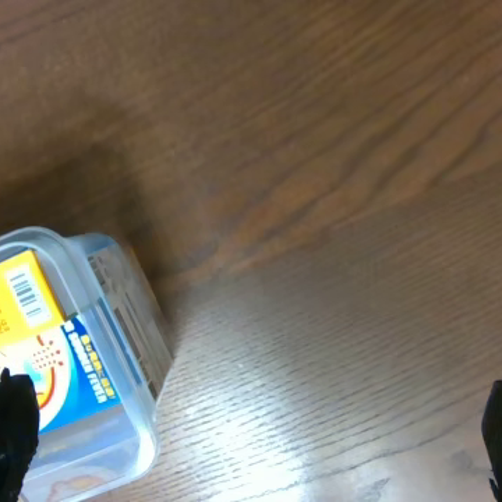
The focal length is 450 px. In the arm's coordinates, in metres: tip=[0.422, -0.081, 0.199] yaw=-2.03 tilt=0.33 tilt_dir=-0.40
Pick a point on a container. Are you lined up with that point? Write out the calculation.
Container: at (88, 472)
Going straight down, the gripper lands at: (267, 269)
Offset right in the picture: about -0.090 m
Offset up in the picture: about -0.095 m
Picture right, in the arm's axes = (cos(yaw), sin(yaw)) = (cos(-2.03), sin(-2.03)) = (-0.443, -0.896)
Picture up, in the arm's axes = (-sin(yaw), cos(yaw)) = (0.896, -0.443)
Move = offset right * picture right + offset up * picture up = -0.090 * (-0.443, -0.896) + (-0.095) * (0.896, -0.443) = (-0.045, 0.123) m
New position = tip + move = (0.422, -0.081) + (-0.045, 0.123) = (0.377, 0.042) m
Distance to move = sqrt((-0.045)^2 + 0.123^2) = 0.131 m
Lined up (within 0.02 m)? 0.131 >= 0.02, so no
